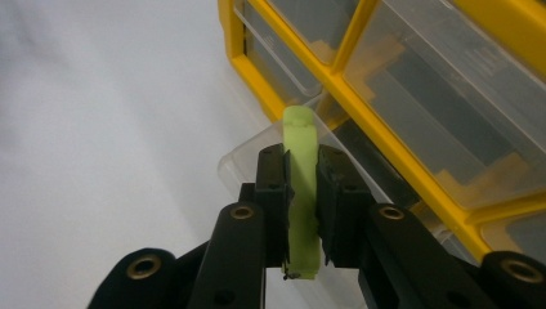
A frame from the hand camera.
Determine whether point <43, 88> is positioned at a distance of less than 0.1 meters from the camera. no
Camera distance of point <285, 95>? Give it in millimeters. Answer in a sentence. Relative to the camera, point <285, 95> sits at a depth of 281 millimeters.
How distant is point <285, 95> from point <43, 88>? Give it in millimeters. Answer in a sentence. Going straight from point <43, 88> to point <285, 95> covers 264 millimeters.
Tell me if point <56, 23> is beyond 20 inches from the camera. no
